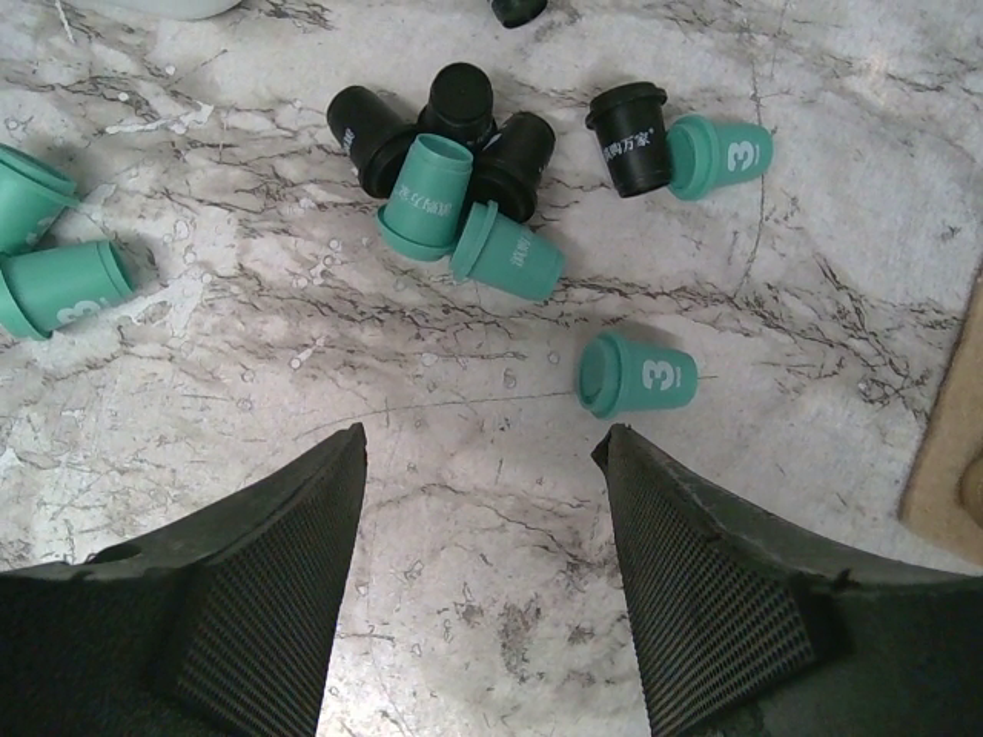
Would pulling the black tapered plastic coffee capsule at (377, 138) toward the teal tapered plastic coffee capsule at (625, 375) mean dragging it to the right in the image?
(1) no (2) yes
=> 2
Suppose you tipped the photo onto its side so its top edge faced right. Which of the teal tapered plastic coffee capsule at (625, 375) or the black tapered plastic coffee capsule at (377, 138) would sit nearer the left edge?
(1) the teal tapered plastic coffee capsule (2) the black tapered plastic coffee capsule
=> 1
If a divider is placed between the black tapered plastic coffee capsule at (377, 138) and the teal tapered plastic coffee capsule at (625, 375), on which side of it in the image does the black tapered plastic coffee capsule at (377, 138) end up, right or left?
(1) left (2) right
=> 1
